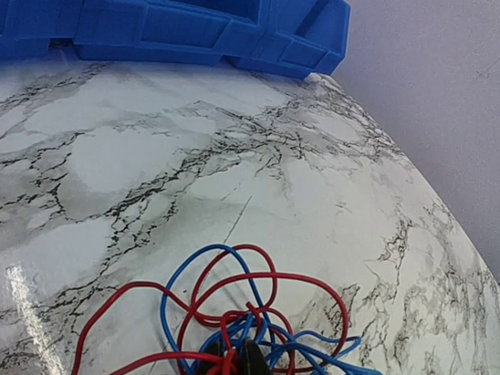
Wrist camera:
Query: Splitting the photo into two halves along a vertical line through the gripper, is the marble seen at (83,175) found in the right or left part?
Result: left
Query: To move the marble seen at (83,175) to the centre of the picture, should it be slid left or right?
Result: right
